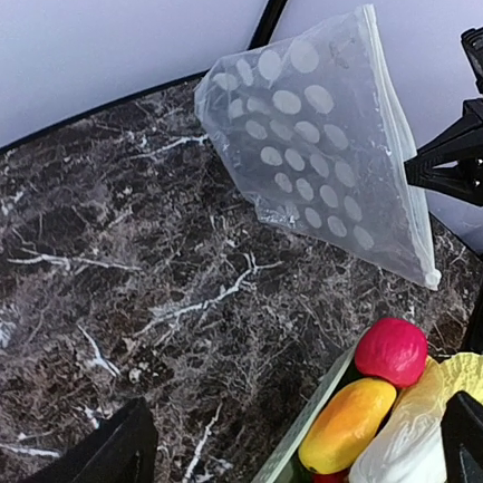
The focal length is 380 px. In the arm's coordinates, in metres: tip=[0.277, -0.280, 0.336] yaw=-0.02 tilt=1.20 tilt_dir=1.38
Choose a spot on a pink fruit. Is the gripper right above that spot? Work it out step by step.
Pink fruit: at (392, 351)
Going straight down, the gripper lands at: (169, 472)
Error right in the image ≈ 0.180 m
Error up in the image ≈ 0.116 m
Image right, in the arm's axes = (cos(yaw), sin(yaw)) = (cos(-0.02), sin(-0.02)) = (1.000, -0.020)
Image up, in the arm's axes = (-sin(yaw), cos(yaw)) = (0.020, 1.000)
Move = error right * image right + error up * image up = 0.180 * (1.000, -0.020) + 0.116 * (0.020, 1.000) = (0.182, 0.112) m
New position = tip + move = (0.277, -0.280) + (0.182, 0.112) = (0.459, -0.168) m
Distance to move = sqrt(0.182^2 + 0.112^2) = 0.214 m
Lined up (within 0.02 m)? 0.214 >= 0.02, so no
